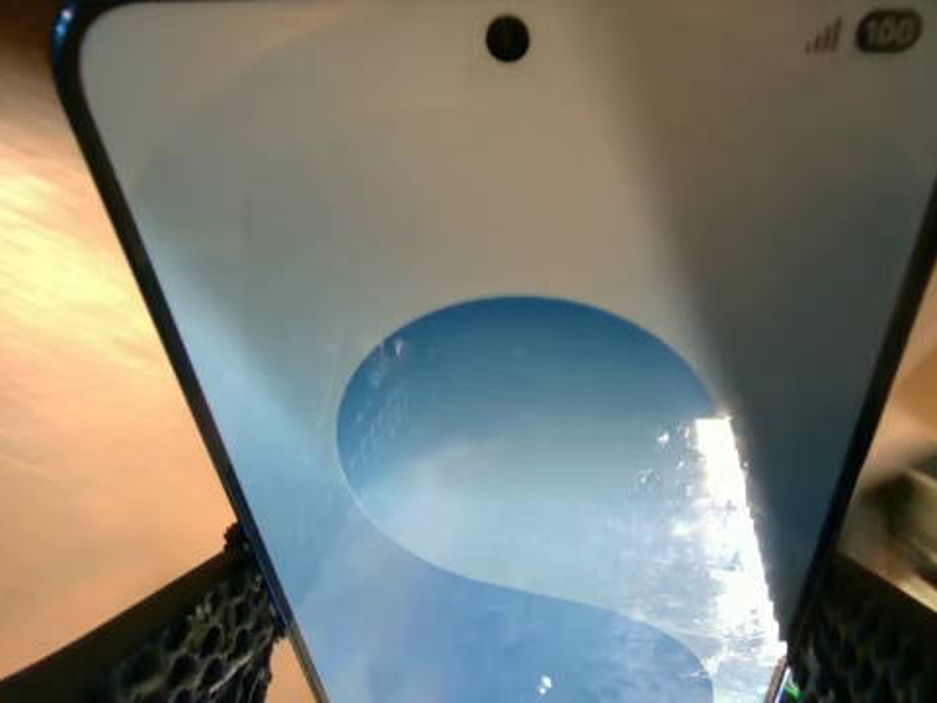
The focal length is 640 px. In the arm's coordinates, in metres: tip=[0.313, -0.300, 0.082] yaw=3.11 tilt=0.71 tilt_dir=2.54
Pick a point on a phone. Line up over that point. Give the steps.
Phone: at (531, 233)
Where the gripper would land: (533, 576)
Offset right in the image ~ 0.006 m
Offset up in the image ~ 0.053 m
Image right, in the arm's axes = (cos(yaw), sin(yaw)) = (cos(3.11), sin(3.11)) = (-1.000, 0.032)
Image up, in the arm's axes = (-sin(yaw), cos(yaw)) = (-0.032, -1.000)
Move = offset right * image right + offset up * image up = 0.006 * (-1.000, 0.032) + 0.053 * (-0.032, -1.000) = (-0.008, -0.053) m
Target = tip + move = (0.313, -0.300) + (-0.008, -0.053) = (0.305, -0.353) m
Length of the move = sqrt((-0.008)**2 + (-0.053)**2) = 0.054 m
Lined up before moving (within 0.02 m)? 0.054 >= 0.02, so no
